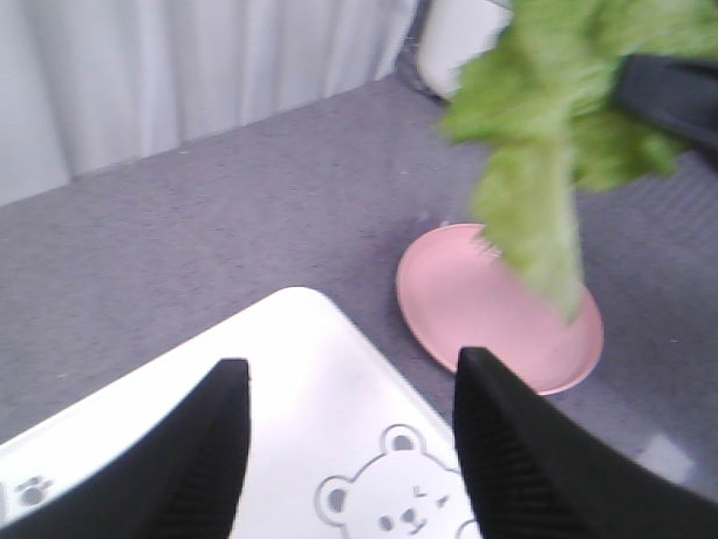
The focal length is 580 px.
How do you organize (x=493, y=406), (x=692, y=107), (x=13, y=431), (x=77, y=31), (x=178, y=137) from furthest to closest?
(x=178, y=137)
(x=77, y=31)
(x=13, y=431)
(x=692, y=107)
(x=493, y=406)

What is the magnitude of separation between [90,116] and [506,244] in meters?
0.494

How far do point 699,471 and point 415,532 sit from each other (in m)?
0.267

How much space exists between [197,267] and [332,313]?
5.47 inches

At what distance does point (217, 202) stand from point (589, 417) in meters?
0.420

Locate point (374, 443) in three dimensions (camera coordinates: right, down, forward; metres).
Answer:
(0.012, 0.139, 0.471)

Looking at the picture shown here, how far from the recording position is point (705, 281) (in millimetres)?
674

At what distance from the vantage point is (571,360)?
1.808 ft

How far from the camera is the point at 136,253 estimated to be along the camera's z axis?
1.812 ft

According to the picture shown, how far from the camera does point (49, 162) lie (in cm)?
55.6

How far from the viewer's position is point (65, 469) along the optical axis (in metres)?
0.415

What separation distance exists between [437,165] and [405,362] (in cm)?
29.5

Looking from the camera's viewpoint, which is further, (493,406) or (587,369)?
(587,369)

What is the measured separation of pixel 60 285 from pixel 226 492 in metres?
0.480

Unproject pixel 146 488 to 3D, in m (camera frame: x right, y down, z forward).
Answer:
(-0.026, 0.026, 0.072)

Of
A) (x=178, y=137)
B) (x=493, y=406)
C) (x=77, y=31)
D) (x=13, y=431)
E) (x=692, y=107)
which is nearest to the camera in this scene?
(x=493, y=406)

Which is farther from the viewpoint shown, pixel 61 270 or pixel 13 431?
pixel 61 270

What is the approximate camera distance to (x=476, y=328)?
560mm

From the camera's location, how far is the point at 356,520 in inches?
17.03

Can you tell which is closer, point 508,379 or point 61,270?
point 508,379

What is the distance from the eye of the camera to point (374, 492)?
447 mm

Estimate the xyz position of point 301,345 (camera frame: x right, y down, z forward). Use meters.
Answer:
(-0.051, 0.067, 0.513)

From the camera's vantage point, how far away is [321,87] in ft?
2.505
